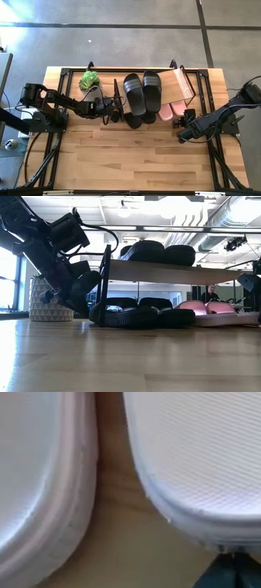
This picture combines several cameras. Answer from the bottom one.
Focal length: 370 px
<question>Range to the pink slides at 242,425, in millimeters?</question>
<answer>93 millimeters</answer>
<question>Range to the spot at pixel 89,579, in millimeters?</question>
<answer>131 millimeters</answer>
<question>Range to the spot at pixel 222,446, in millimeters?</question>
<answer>93 millimeters</answer>
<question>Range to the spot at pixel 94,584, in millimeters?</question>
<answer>130 millimeters</answer>
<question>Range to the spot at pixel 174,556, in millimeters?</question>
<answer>123 millimeters</answer>
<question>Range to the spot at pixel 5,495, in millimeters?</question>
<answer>117 millimeters</answer>
